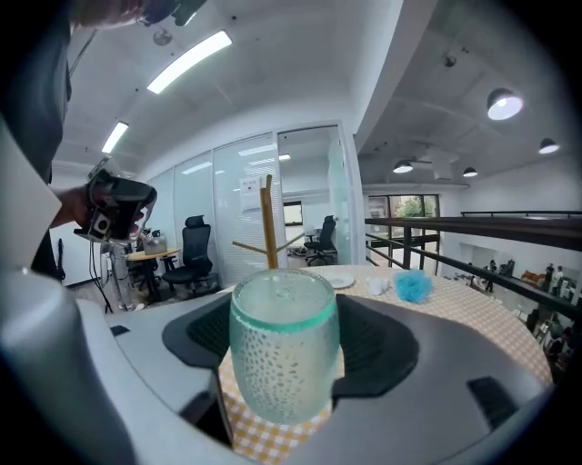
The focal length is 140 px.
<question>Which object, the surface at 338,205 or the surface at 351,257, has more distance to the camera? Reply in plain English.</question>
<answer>Depth comparison of the surface at 338,205 and the surface at 351,257: the farther is the surface at 338,205.</answer>
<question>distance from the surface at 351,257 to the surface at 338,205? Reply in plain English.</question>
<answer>The direct distance between the surface at 351,257 and the surface at 338,205 works out to 0.99 metres.</answer>
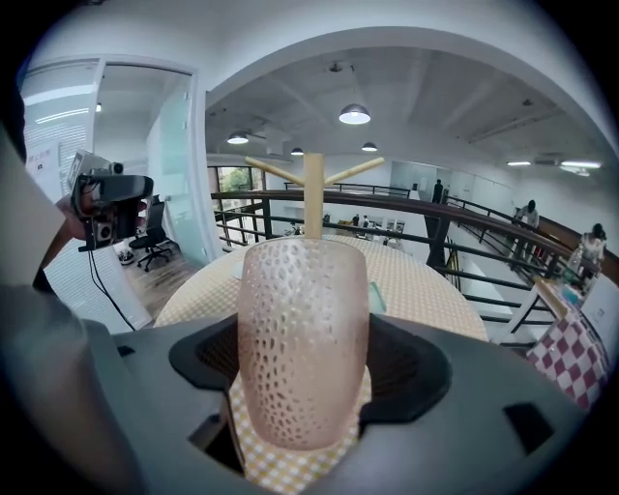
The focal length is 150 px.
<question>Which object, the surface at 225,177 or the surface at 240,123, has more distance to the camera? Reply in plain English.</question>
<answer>Depth comparison of the surface at 225,177 and the surface at 240,123: the farther is the surface at 225,177.</answer>
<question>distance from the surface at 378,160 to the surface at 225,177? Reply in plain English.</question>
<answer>The direct distance between the surface at 378,160 and the surface at 225,177 works out to 6.25 metres.</answer>
